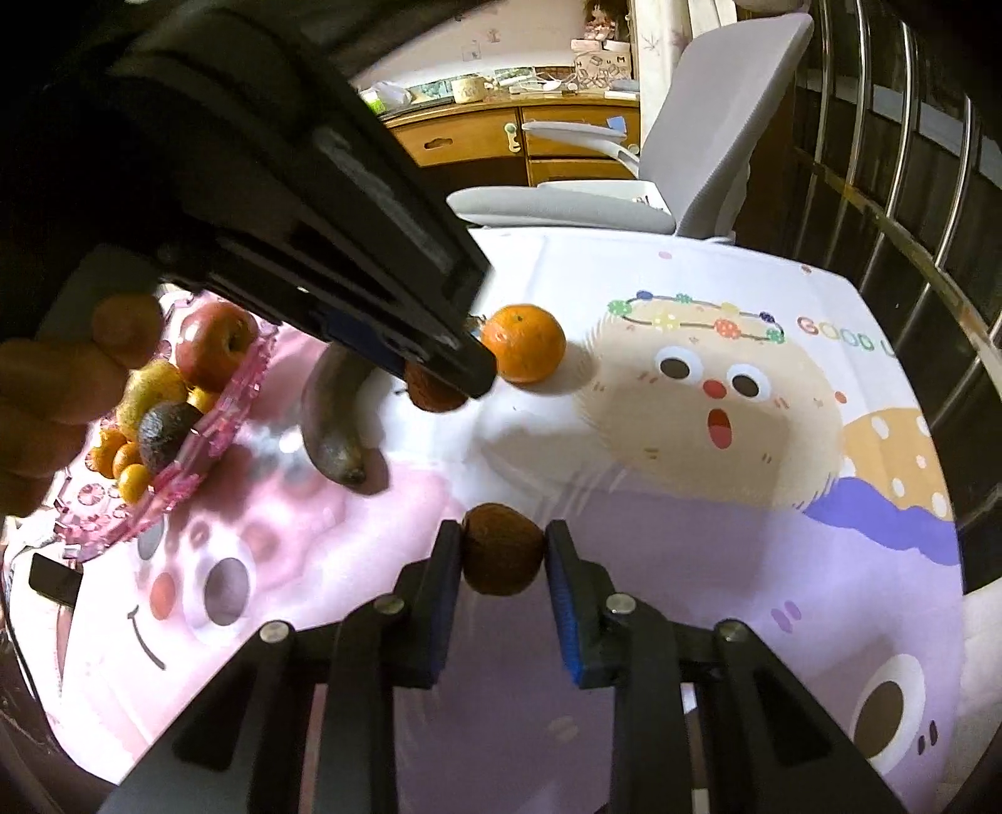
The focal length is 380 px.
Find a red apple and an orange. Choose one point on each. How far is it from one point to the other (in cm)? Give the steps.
Red apple: at (217, 334), depth: about 19.4 cm
Orange: at (526, 340), depth: about 19.0 cm
Difference across the image: about 19.9 cm
Depth difference = 19.4 - 19.0 = 0.4 cm
Straight-line distance = sqrt(difference across the image^2 + depth difference^2) = sqrt(19.9^2 + 0.4^2) = 19.9 cm
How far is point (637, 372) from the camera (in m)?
0.208
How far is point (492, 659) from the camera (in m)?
0.133
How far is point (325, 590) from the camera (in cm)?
15.7
